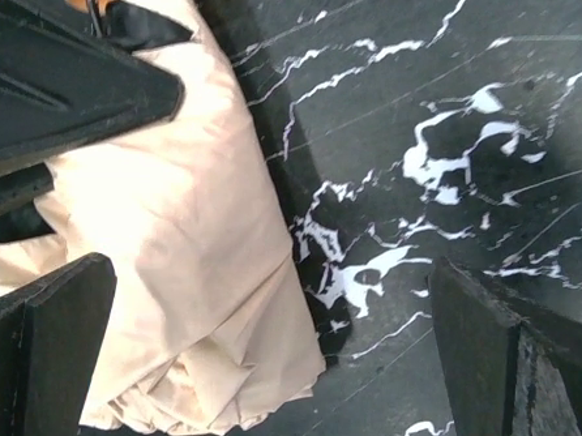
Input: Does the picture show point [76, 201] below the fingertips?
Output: No.
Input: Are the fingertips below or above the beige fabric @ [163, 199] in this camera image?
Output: Below.
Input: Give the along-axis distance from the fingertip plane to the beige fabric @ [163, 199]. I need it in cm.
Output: 2.6 centimeters.
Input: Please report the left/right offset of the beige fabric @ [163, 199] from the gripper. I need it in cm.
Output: Left: 3.2 centimeters.
